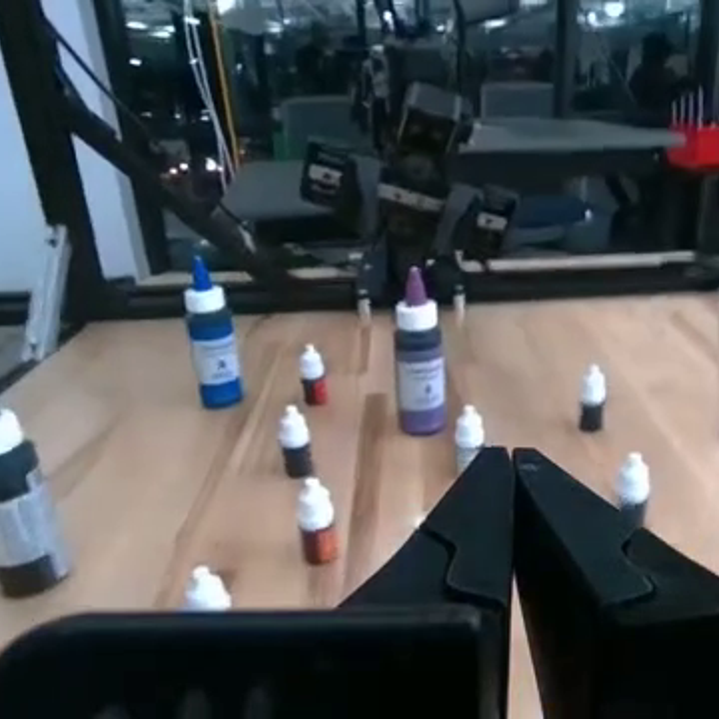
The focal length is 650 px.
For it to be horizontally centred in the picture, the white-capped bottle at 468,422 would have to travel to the left.
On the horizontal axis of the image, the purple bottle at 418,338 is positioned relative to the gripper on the left.
